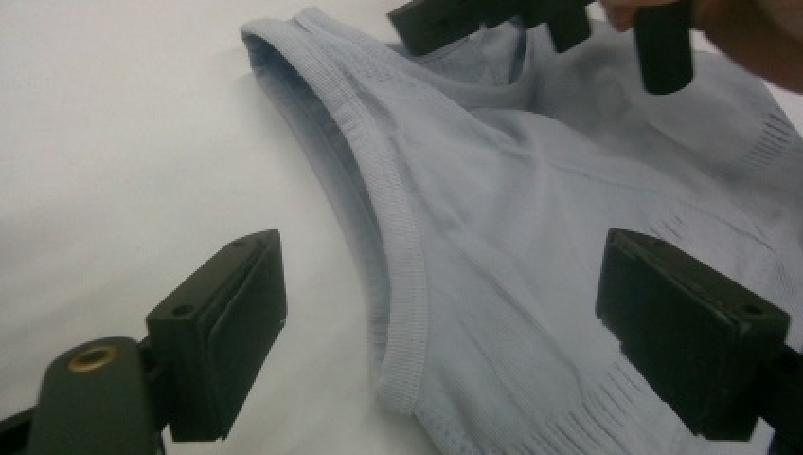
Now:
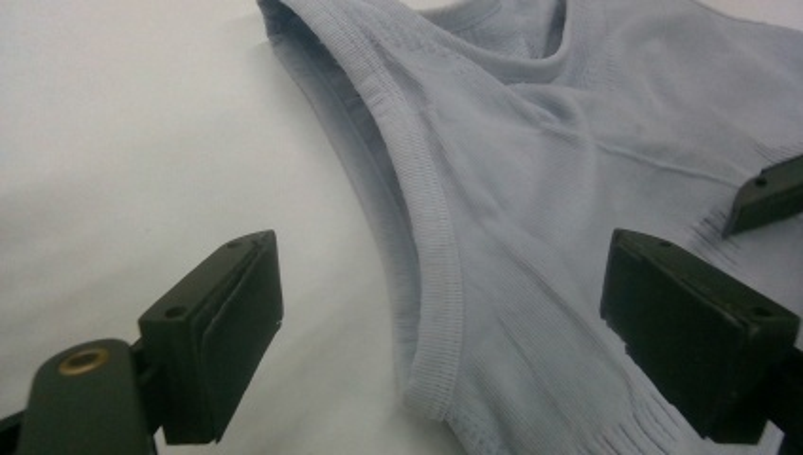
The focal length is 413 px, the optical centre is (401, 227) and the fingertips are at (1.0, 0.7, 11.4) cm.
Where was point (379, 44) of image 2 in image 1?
[352, 76]
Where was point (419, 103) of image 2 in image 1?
[388, 128]
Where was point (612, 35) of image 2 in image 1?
[567, 63]
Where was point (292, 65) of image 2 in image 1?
[274, 94]
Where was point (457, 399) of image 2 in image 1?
[423, 393]
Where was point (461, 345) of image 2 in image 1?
[426, 345]
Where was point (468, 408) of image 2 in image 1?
[434, 402]
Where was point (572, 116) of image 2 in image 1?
[527, 138]
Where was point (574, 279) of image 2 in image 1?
[528, 283]
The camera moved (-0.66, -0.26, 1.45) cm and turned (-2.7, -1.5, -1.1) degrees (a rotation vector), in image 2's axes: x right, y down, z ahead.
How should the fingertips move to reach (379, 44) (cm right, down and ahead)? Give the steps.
Match in image 1: (352, 76)
Lens distortion: small
With the camera's turn undone = (352, 76) rotated by (2.7, 1.5, 1.1) degrees = (365, 53)
Parallax in x = 365 - 379 = -14 px
Pixels from centre = 365 - 401 = -36 px
Depth = (focal length * move right - pixels from centre * move ahead) / parallax = (413 * (-0.66) - (-36) * 1.45) / (-14) = (-272.58 - (-52.2)) / (-14) = -220.38 / (-14) = 15.7 cm
Right of the camera = (x - centre x) * depth / focal length = (379 - 401) * 15.7 / 413 = -0.8 cm
Down from the camera = (y - centre y) * depth / focal length = (44 - 227) * 15.7 / 413 = -7.0 cm
Offset = (right, down, depth) - fingertips = (-0.8, -7.0, 15.7) - (1.0, 0.7, 11.4) = (-1.8, -7.7, 4.3) cm
Between the fingers? no
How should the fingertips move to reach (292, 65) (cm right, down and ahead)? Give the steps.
Match in image 1: (274, 94)
Lens distortion: small
With the camera's turn undone = (274, 94) rotated by (2.7, 1.5, 1.1) degrees = (287, 71)
Parallax in y = 71 - 65 = 6 px, too small to triangulate
Depth by eye ~ 20.3 cm
Right of the camera = (x - centre x) * depth / focal length = (292 - 401) * 20.3 / 413 = -5.4 cm
Down from the camera = (y - centre y) * depth / focal length = (65 - 227) * 20.3 / 413 = -8.0 cm
Offset = (right, down, depth) - fingertips = (-5.4, -8.0, 20.3) - (1.0, 0.7, 11.4) = (-6.4, -8.7, 8.9) cm
Between the fingers? no
